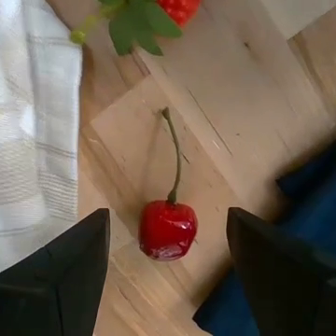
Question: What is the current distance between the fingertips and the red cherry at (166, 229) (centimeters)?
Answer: Approximately 0.4 centimeters.

